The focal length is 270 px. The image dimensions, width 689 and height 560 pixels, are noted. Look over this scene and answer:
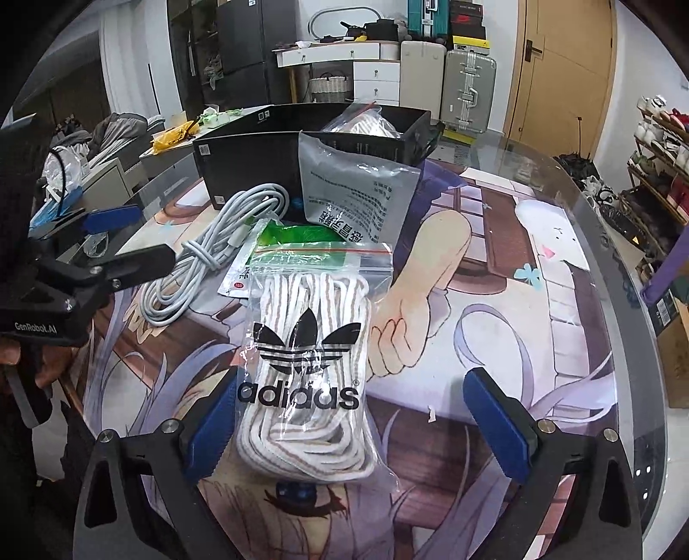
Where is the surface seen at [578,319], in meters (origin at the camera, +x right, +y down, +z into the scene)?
(0.155, 0.015, 0.137)

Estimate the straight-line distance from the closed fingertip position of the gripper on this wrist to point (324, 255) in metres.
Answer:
0.064

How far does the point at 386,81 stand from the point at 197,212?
1.922 meters

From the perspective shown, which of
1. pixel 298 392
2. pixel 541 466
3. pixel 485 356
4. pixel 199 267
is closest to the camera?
pixel 541 466

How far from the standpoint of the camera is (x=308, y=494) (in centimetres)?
8.6

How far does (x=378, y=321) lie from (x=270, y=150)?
13.4 centimetres

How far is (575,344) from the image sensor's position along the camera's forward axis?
0.126 m

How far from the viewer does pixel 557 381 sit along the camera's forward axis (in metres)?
0.112

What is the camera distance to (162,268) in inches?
4.52

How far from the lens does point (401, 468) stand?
0.093 m

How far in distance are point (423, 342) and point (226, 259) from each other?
136 millimetres

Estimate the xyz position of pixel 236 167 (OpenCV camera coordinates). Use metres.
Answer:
(-0.094, -0.102, 0.171)

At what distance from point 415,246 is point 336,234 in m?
0.058

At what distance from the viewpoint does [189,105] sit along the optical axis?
1.852 metres

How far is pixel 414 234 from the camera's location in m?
0.188

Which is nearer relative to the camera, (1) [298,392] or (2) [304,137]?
(1) [298,392]

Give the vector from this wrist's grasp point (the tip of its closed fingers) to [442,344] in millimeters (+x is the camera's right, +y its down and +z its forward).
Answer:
(42, -13, 1)

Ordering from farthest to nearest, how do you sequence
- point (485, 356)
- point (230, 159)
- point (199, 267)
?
1. point (230, 159)
2. point (199, 267)
3. point (485, 356)

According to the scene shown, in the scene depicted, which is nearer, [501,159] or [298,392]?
[298,392]

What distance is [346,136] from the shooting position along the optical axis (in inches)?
5.15

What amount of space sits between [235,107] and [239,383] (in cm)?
274.4

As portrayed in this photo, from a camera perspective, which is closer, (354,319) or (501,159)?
(354,319)

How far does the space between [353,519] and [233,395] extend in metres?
0.071

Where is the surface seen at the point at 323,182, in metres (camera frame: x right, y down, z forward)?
(-0.020, -0.067, 0.143)

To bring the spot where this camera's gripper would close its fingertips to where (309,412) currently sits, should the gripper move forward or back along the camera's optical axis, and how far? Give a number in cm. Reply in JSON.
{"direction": "back", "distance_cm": 4.3}

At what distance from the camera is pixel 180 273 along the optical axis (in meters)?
0.164

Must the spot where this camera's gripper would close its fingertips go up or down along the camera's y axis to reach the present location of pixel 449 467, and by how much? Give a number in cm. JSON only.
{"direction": "down", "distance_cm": 3.6}
